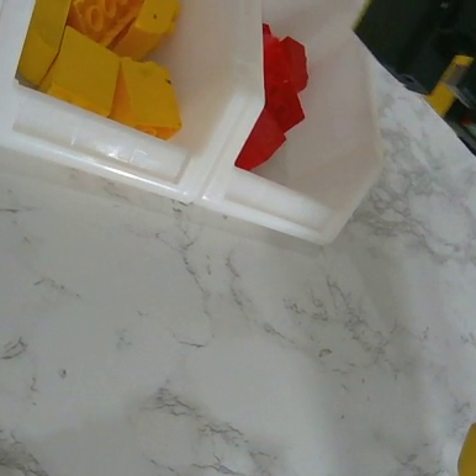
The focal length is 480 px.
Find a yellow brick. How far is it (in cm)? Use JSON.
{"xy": [144, 104], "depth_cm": 26.9}
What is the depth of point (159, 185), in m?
0.267
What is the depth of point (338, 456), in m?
0.351
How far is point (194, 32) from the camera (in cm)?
28.9
